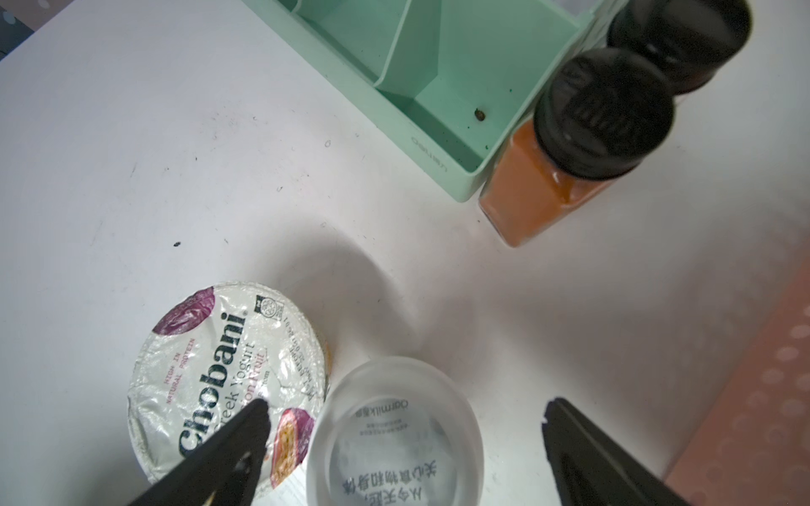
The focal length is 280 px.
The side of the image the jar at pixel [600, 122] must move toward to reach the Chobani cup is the left.
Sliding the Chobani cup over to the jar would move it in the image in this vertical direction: up.
